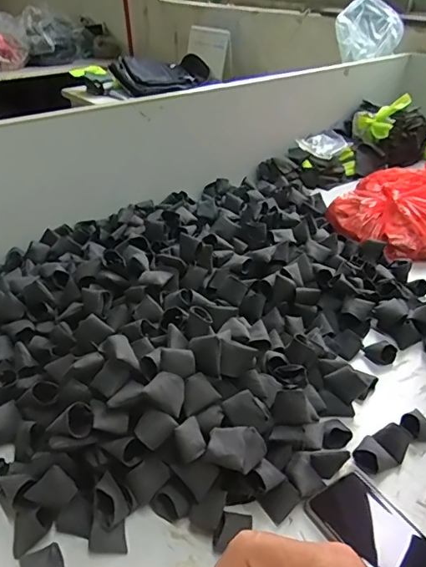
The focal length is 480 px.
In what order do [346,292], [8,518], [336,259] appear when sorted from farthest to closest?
[336,259] > [346,292] > [8,518]

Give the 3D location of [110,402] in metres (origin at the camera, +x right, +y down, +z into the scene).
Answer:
(-0.105, 0.121, 0.496)

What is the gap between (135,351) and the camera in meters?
0.54

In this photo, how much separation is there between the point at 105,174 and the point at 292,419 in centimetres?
83.8

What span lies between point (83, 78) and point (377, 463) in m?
1.97

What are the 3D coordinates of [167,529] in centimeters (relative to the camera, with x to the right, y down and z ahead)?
(-4.5, 24.4, 48.0)

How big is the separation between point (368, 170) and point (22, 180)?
880 mm

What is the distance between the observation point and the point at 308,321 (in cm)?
73.5

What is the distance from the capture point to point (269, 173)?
3.757 ft

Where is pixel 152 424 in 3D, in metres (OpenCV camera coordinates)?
(-0.060, 0.141, 0.482)

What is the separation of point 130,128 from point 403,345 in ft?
2.25

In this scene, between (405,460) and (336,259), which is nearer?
(405,460)

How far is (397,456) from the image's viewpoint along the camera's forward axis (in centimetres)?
53.4

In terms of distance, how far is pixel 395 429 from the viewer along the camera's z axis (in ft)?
1.80

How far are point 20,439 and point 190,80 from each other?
179.4 cm

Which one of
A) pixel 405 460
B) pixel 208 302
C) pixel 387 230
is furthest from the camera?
pixel 387 230

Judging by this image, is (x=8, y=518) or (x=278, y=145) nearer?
(x=8, y=518)

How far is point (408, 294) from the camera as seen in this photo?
77.1 centimetres

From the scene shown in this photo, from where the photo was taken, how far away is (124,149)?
1084 millimetres

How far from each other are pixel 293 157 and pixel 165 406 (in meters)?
0.86

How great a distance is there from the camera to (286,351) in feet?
2.07

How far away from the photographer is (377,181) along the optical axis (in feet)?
3.50

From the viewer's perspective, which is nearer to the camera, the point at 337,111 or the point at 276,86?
the point at 276,86
